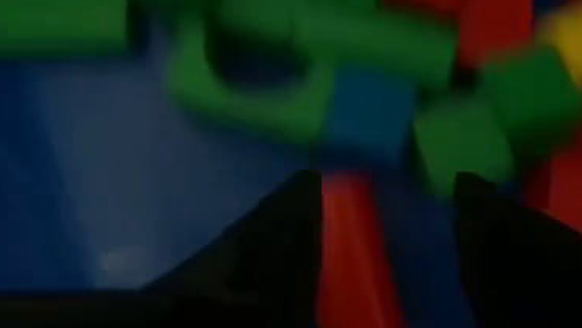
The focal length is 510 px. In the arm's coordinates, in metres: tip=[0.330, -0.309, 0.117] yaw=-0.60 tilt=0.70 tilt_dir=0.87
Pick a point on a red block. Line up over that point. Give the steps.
Red block: at (358, 275)
Going straight down, the gripper lands at: (358, 218)
Gap right in the image ≈ 0.000 m
Gap up in the image ≈ -0.017 m
Image right, in the arm's axes = (cos(yaw), sin(yaw)) = (cos(-0.60), sin(-0.60)) = (0.825, -0.565)
Image up, in the arm's axes = (-sin(yaw), cos(yaw)) = (0.565, 0.825)
Move = gap right × image right + gap up × image up = 0.000 × (0.825, -0.565) + (-0.017) × (0.565, 0.825) = (-0.010, -0.014) m
Target = tip + move = (0.330, -0.309) + (-0.010, -0.014) = (0.320, -0.323) m
Distance to move = √((-0.010)² + (-0.014)²) = 0.017 m
Lined up before moving (within 0.02 m)? 0.017 < 0.02, so yes
